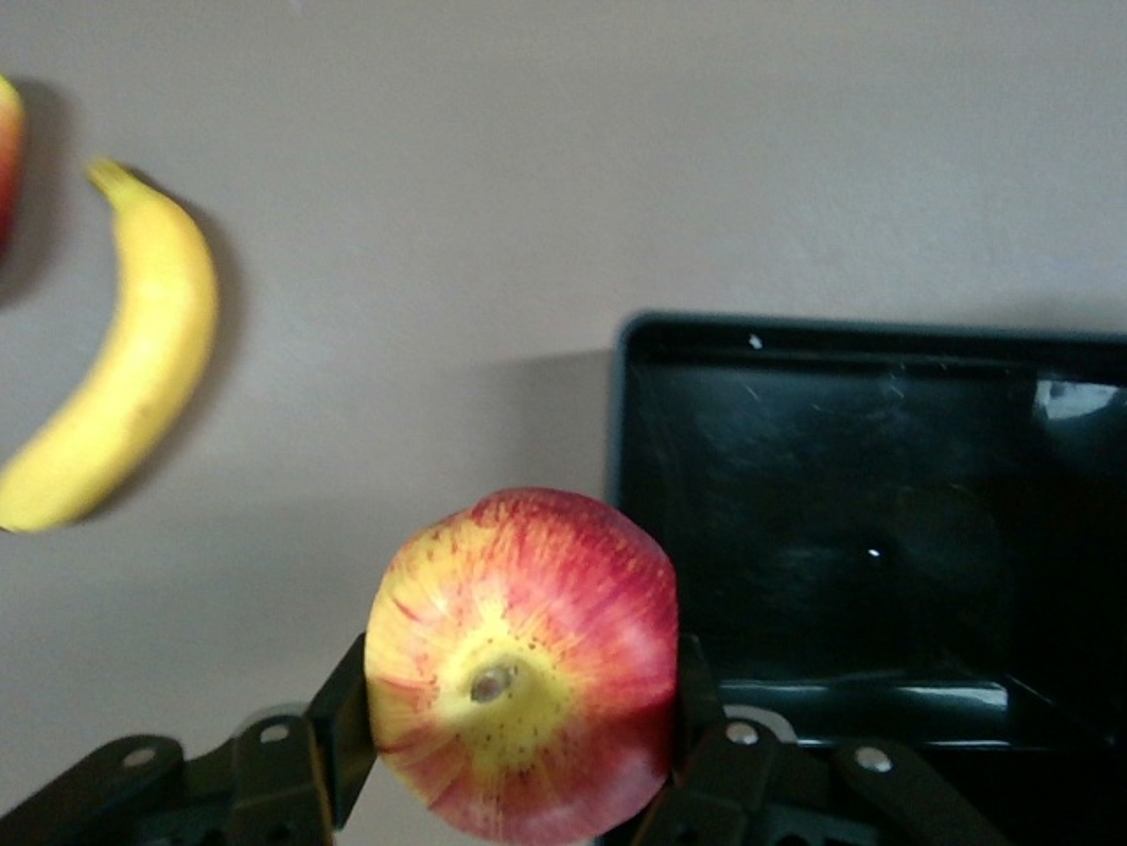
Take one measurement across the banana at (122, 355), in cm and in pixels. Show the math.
True span ≈ 17.0 cm
Edge pixels: (75, 521), (168, 196)
Span in pixels = √((168 - 75)² + (521 - 196)²) = 338 px
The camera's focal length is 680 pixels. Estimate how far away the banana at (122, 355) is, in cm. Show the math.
Depth = focal length · true span / span in pixels = 680 · 17.0 / 338 = 34.2 cm
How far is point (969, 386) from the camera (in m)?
0.367
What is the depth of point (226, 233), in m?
0.350
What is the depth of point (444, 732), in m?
0.128
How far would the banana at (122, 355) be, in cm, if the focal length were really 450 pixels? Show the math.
Depth = focal length · true span / span in pixels = 450 · 17.0 / 338 = 22.6 cm
